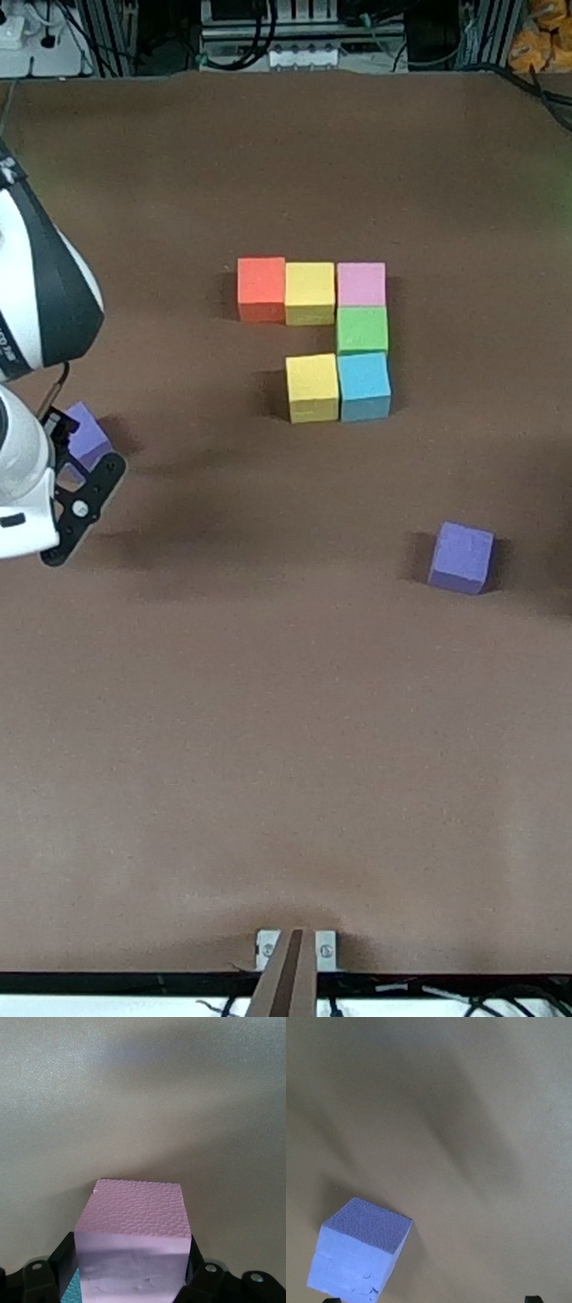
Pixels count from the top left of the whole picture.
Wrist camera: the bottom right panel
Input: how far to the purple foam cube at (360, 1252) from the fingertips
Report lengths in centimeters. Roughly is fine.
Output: Approximately 9 cm.
